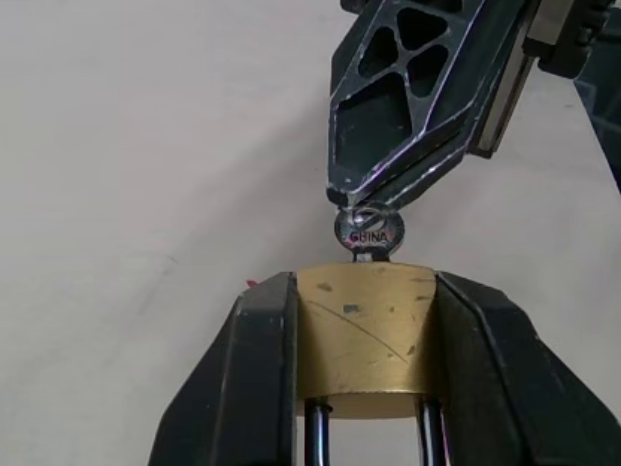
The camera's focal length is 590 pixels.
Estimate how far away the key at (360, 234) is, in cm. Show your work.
Physical size ≈ 1.2 cm
Edge pixels: (335, 234), (403, 234)
Size in the image = 403 - 335 = 68 px
Depth = focal length · physical size / size in the image = 590 · 1.2 / 68 = 10.4 cm
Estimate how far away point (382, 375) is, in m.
0.087
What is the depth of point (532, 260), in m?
0.253
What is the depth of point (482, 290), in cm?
9.0
